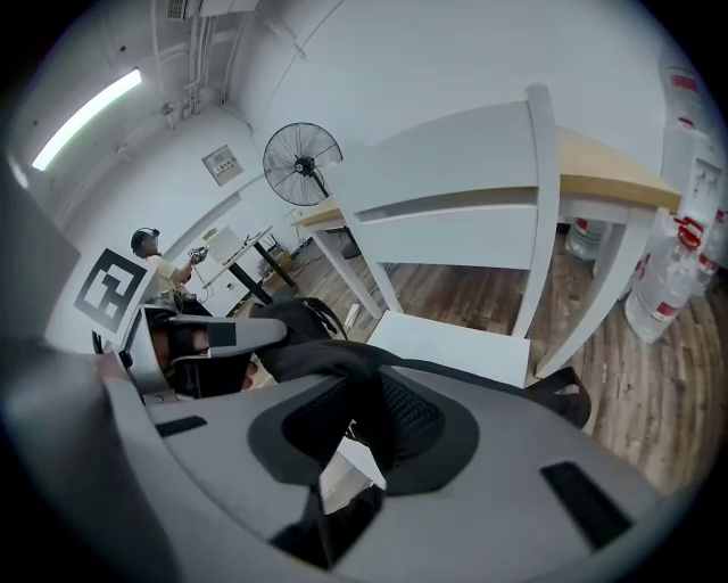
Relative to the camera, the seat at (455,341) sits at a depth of 384 mm.
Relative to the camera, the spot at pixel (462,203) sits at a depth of 232 mm.
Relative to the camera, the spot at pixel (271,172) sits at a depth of 1415 mm.
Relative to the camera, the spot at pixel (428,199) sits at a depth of 264 mm.
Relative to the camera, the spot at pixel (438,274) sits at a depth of 1190 mm.
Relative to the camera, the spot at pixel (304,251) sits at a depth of 3210 mm.
